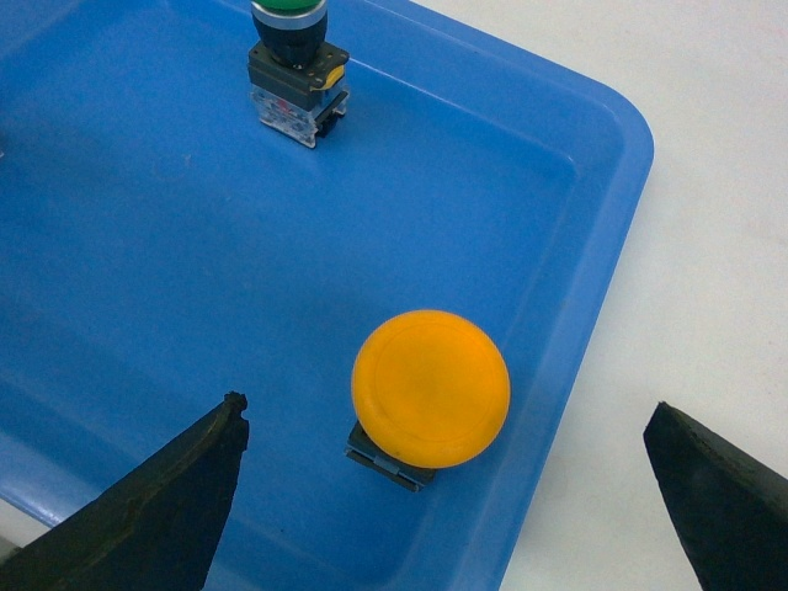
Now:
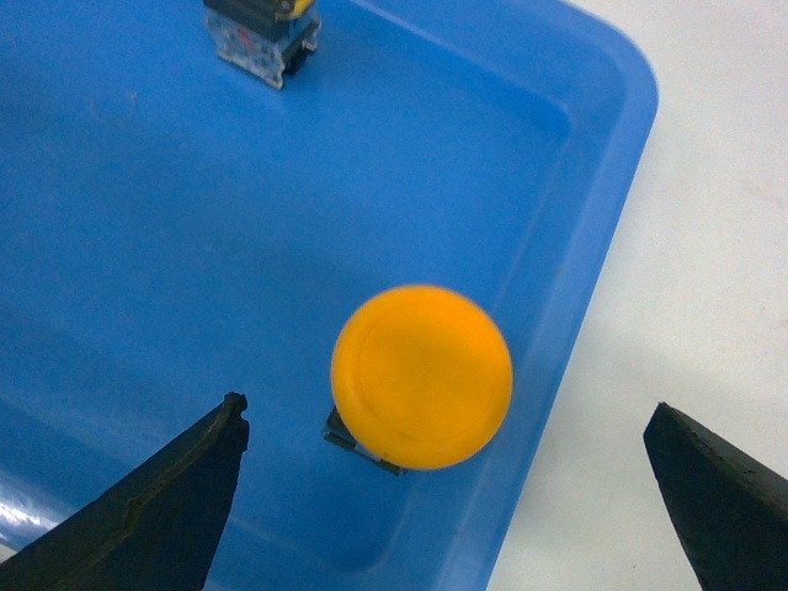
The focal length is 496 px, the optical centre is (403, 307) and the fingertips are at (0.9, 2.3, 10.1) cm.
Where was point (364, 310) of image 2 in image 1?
[380, 330]
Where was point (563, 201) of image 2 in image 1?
[568, 240]
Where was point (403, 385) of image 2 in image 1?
[412, 393]
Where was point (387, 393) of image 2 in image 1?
[399, 399]
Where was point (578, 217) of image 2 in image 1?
[581, 254]
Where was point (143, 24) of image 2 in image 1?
[200, 96]
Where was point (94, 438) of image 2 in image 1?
[142, 453]
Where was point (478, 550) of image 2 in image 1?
[488, 561]
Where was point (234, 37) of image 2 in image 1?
[274, 107]
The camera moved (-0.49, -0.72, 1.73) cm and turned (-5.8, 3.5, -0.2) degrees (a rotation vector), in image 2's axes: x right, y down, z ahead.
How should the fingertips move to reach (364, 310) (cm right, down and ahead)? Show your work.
Match in image 1: (380, 330)
Lens distortion: small
Corrected for the turn = (380, 330) rotated by (5.8, -3.5, 0.2) degrees = (349, 280)
Parallax in y = 280 - 310 = -30 px
Pixels from centre = 280 - 307 = -27 px
Depth = (focal length * move down - pixels from centre * move ahead) / parallax = (496 * (-0.72) - (-27) * 1.73) / (-30) = (-357.12 - (-46.71)) / (-30) = -310.41 / (-30) = 10.3 cm
Right of the camera = (x - centre x) * depth / focal length = (364 - 403) * 10.3 / 496 = -0.8 cm
Down from the camera = (y - centre y) * depth / focal length = (310 - 307) * 10.3 / 496 = 0.1 cm
From the fingertips = (right, down, depth) - fingertips = (-0.8, 0.1, 10.3) - (0.9, 2.3, 10.1) = (-1.7, -2.2, 0.2) cm
Is that point where the fingertips would close? no
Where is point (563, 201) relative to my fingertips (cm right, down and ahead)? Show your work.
Match in image 1: (568, 240)
Lens distortion: small
Corrected for the turn = (568, 240) rotated by (5.8, -3.5, 0.2) degrees = (538, 190)
Parallax in x = 538 - 563 = -25 px
Pixels from centre = 538 - 403 = 135 px
Depth = (focal length * move right - pixels from centre * move ahead) / parallax = (496 * (-0.49) - 135 * 1.73) / (-25) = (-243.04 - 233.55) / (-25) = -476.59 / (-25) = 19.1 cm
Right of the camera = (x - centre x) * depth / focal length = (563 - 403) * 19.1 / 496 = 6.2 cm
Down from the camera = (y - centre y) * depth / focal length = (201 - 307) * 19.1 / 496 = -4.1 cm
From the fingertips = (right, down, depth) - fingertips = (6.2, -4.1, 19.1) - (0.9, 2.3, 10.1) = (5.3, -6.4, 9.0) cm
Is that point where the fingertips would close? no
